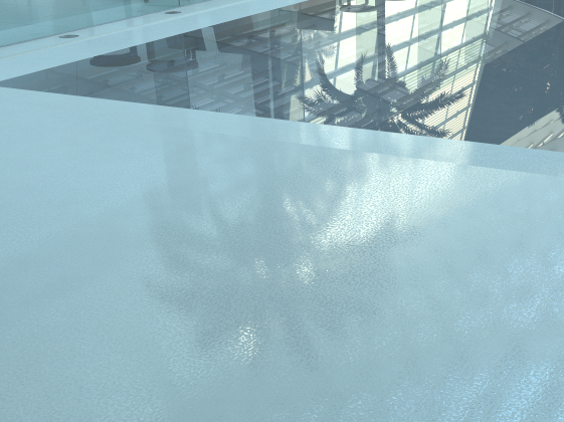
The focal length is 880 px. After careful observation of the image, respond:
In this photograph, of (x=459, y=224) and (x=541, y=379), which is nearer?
(x=541, y=379)

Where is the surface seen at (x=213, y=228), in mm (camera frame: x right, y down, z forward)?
(-310, 85, 4057)

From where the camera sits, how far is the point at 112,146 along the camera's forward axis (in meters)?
5.42

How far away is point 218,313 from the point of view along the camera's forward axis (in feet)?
10.6

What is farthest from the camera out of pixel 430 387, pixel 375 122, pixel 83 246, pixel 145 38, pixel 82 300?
pixel 145 38

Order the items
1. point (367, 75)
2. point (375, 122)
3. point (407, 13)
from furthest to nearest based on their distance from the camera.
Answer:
point (407, 13)
point (367, 75)
point (375, 122)

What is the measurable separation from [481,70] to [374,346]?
4.79 metres

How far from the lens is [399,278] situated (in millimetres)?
3442

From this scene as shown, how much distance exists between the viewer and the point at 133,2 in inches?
406

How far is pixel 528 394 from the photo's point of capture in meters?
2.60

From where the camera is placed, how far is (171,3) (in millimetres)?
10874

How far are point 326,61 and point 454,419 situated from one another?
5665 millimetres

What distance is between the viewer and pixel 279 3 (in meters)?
11.3

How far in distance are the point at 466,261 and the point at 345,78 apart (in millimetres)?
3809

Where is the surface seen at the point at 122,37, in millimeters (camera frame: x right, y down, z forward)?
(-1591, -1711, 9265)

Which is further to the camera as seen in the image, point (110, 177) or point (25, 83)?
point (25, 83)

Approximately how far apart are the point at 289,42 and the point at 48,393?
644 cm

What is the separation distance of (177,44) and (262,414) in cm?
674

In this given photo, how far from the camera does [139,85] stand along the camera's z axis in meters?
7.19

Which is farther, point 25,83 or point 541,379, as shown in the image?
point 25,83

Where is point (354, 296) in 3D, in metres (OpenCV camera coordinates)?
(0.27, 0.33, 3.31)

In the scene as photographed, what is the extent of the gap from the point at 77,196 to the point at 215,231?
3.05 ft

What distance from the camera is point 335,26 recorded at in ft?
31.5
